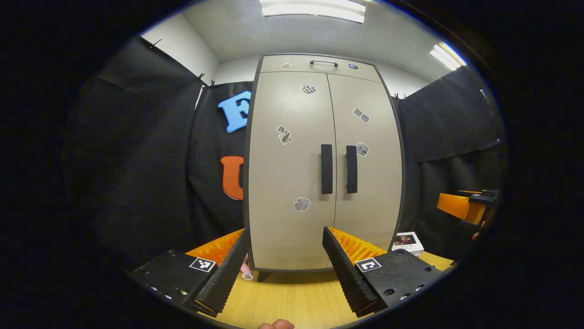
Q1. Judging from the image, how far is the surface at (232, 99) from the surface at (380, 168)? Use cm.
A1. I'd say 98.5 cm.

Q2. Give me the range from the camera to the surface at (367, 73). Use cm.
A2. Approximately 39.5 cm.

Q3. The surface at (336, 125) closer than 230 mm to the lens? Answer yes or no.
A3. No.

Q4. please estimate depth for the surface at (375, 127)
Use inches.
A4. It's about 15.7 in away.

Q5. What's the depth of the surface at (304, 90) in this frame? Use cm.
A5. The camera is 39.4 cm from the surface at (304, 90).

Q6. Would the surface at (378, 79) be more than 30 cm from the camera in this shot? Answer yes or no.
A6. Yes.

